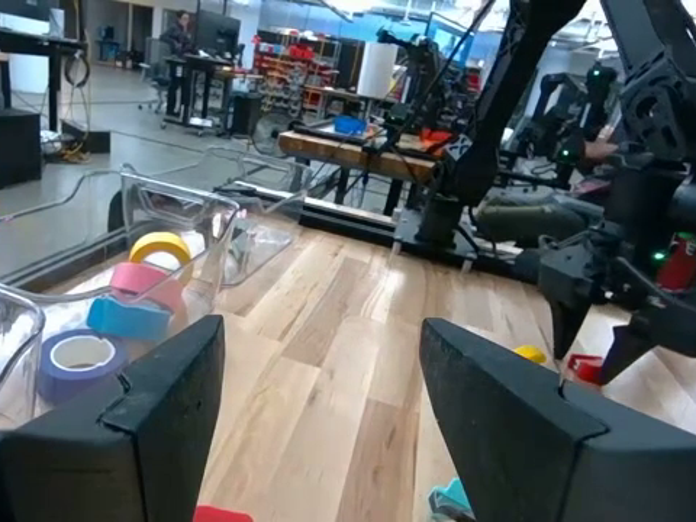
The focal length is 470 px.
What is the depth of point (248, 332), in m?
0.449
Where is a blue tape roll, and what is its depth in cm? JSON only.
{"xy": [137, 321], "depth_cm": 36.6}
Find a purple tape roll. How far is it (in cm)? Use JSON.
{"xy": [81, 357], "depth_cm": 33.1}
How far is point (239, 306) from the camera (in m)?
0.495
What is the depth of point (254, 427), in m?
0.335
